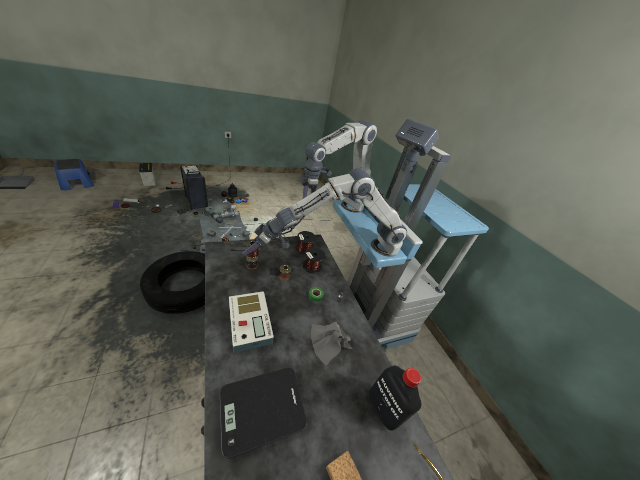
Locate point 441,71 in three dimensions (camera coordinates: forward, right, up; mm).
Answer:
(1811, 903, 1253)

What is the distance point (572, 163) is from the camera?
1180 millimetres

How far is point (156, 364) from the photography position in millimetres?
1531

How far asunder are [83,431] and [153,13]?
3571 millimetres

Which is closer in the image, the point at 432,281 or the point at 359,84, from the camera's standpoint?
the point at 432,281

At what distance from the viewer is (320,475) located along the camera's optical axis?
23.74 inches

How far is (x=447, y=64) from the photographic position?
1761 millimetres

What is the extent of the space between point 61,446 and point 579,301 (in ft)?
8.61

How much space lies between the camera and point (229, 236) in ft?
8.49

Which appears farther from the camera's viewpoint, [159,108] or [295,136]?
[295,136]

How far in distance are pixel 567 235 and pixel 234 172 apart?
3764 mm

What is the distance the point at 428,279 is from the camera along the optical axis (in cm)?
167.9

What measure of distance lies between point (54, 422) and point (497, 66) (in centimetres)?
312.6

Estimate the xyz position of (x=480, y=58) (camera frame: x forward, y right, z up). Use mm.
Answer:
(1543, 1017, 1150)

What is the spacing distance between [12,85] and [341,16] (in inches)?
144.04

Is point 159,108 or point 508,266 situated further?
point 159,108

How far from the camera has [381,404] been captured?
27.68 inches

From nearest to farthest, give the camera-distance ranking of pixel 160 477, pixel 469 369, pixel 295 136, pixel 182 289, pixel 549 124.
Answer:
pixel 160 477 → pixel 549 124 → pixel 469 369 → pixel 182 289 → pixel 295 136

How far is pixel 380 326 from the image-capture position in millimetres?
1713

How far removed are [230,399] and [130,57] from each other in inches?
142.19

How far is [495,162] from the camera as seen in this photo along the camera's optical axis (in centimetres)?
150.7

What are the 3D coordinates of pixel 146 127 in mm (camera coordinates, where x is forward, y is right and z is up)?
(3081, -2196, 1424)

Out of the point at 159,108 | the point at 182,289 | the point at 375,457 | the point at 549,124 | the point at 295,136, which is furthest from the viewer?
the point at 295,136
